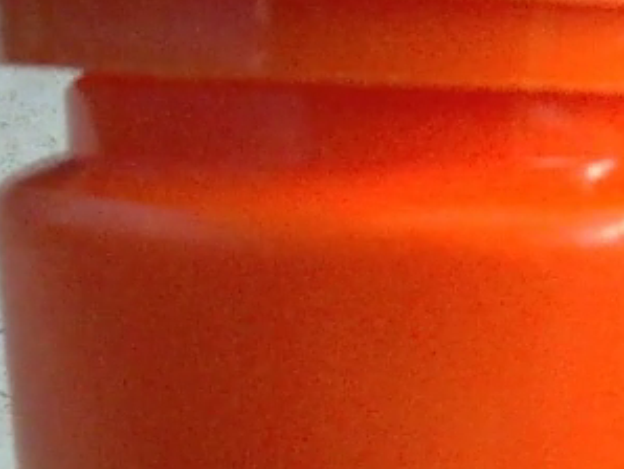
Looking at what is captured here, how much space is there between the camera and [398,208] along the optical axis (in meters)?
0.044

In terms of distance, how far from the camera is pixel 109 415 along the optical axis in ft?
0.161

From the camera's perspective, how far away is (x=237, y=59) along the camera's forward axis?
46 mm

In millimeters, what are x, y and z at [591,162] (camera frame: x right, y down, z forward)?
(16, -4, 46)

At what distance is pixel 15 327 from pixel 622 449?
3.8cm

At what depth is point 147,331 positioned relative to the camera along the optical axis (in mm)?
47

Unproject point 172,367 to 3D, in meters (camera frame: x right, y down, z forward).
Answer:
(-0.008, 0.008, 0.047)

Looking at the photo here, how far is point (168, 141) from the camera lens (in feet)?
0.163

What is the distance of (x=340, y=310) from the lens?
4.4 cm

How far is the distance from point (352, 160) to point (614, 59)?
0.62 inches

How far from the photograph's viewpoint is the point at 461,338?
0.141 ft

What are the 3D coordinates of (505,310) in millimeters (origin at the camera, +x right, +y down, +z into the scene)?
(10, 4, 43)

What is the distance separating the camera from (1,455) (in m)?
0.322

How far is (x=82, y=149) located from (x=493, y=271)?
28 millimetres

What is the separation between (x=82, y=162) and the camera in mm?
53

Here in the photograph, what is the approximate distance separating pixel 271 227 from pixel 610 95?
21 mm
